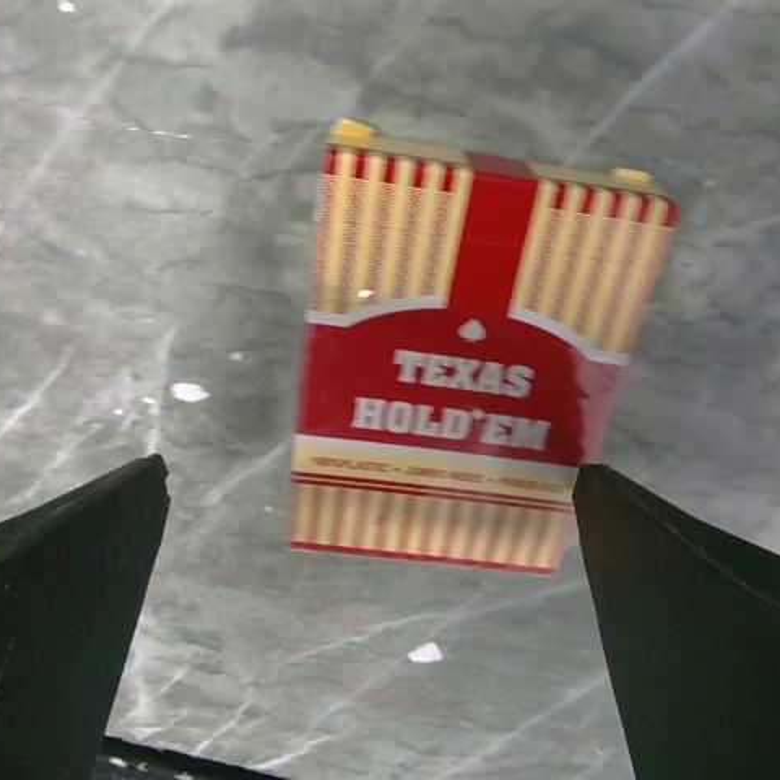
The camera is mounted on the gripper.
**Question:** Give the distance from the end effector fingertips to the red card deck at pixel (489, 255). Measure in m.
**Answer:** 0.052 metres

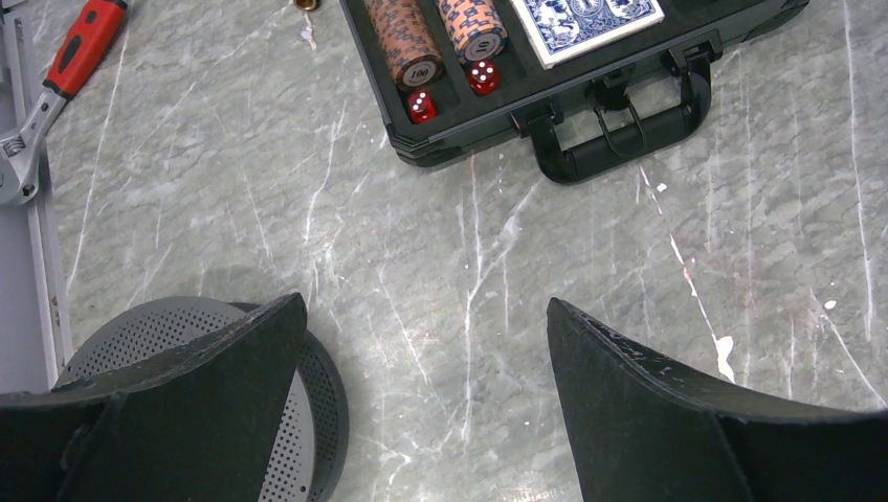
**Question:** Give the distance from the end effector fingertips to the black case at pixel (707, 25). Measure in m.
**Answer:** 0.311 metres

